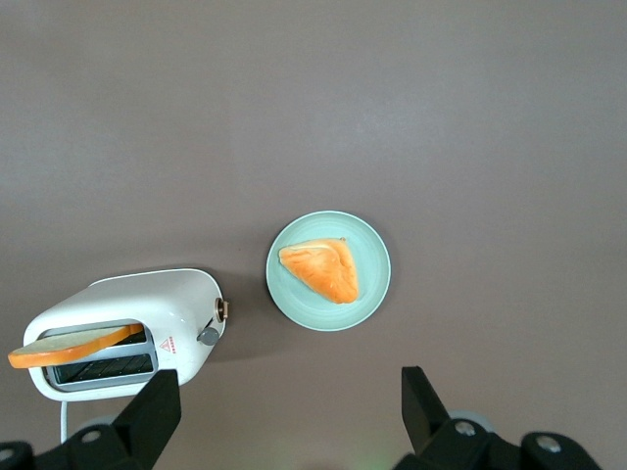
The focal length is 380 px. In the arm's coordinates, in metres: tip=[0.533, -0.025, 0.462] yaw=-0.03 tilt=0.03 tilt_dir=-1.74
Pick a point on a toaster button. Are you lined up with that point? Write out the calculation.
Toaster button: pixel (208, 336)
Spot straight below the gripper: (314, 223)
Gap right in the image ≈ -0.139 m
Gap up in the image ≈ -0.127 m
Image right, in the arm's axes = (cos(yaw), sin(yaw)) = (cos(-0.03), sin(-0.03)) = (1.000, -0.030)
Image up, in the arm's axes = (-sin(yaw), cos(yaw)) = (0.030, 1.000)
Move = gap right × image right + gap up × image up = -0.139 × (1.000, -0.030) + (-0.127) × (0.030, 1.000) = (-0.143, -0.123) m
Target = tip + move = (0.533, -0.025) + (-0.143, -0.123) = (0.390, -0.148) m
Length of the move = √((-0.143)² + (-0.123)²) = 0.189 m
Lined up (within 0.02 m)? 0.189 ≥ 0.02, so no
